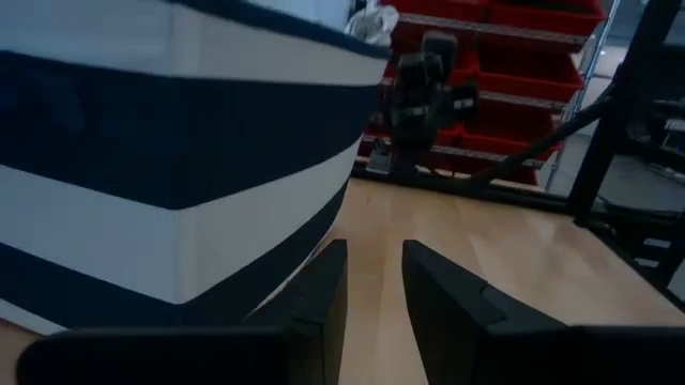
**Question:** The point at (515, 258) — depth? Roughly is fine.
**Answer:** 0.51 m.

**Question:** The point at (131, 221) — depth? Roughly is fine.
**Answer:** 0.20 m.

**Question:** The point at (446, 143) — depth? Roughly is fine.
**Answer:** 2.10 m.

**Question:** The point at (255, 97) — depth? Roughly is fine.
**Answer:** 0.19 m.

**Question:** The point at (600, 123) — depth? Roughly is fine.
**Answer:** 0.65 m.

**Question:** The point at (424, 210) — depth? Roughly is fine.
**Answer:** 0.64 m.

